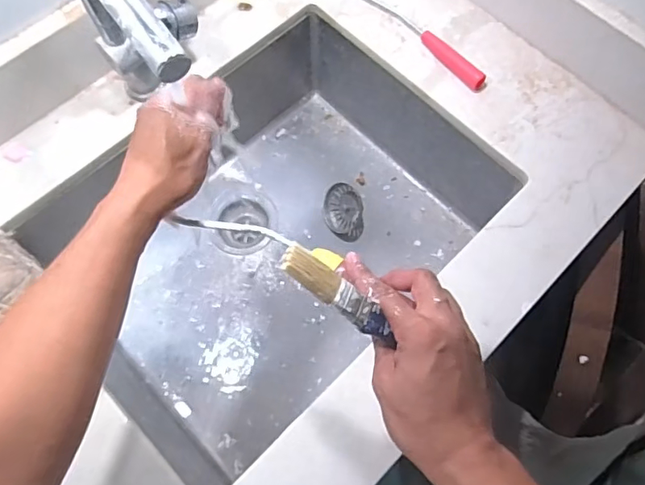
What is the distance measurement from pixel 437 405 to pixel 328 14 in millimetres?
609

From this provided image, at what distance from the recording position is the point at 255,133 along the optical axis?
0.924m

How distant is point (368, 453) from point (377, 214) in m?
0.431

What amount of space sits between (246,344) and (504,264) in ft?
1.347

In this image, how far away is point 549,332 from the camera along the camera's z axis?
0.661m

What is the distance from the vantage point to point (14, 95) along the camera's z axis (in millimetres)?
651

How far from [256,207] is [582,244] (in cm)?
52.2

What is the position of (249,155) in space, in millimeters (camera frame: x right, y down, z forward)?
(-129, -155, 916)

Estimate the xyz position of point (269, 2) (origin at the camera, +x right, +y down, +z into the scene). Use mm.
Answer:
(-77, -355, 753)

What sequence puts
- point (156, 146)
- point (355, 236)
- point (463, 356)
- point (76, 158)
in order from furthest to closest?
point (355, 236) > point (76, 158) > point (156, 146) > point (463, 356)

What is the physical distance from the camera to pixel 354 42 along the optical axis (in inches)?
29.51

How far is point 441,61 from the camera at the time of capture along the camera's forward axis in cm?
70.9

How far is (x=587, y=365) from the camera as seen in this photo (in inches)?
26.03

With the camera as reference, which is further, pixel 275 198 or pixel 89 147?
pixel 275 198

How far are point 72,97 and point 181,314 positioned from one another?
1.154 ft

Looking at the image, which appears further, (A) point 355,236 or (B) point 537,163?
(A) point 355,236

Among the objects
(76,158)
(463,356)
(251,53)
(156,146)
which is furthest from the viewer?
(251,53)

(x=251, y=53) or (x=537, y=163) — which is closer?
(x=537, y=163)

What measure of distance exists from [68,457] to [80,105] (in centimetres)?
49.9

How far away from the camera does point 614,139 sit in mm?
669

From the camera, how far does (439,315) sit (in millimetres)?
371

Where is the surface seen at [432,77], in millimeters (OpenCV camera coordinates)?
(154, -231, 707)

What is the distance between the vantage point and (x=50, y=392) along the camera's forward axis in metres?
0.345
